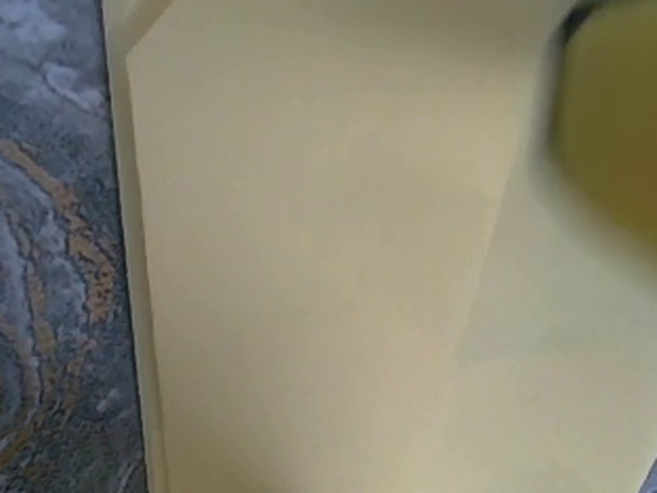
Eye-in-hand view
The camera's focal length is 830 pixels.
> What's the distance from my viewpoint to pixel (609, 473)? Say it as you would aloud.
Thirteen centimetres.
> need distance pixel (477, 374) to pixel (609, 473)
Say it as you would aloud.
Four centimetres.
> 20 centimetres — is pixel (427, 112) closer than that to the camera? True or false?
True.
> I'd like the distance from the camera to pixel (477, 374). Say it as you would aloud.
Eleven centimetres.
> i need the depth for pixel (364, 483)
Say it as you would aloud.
Ten centimetres.
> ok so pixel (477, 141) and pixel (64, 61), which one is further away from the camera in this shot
Pixel (477, 141).
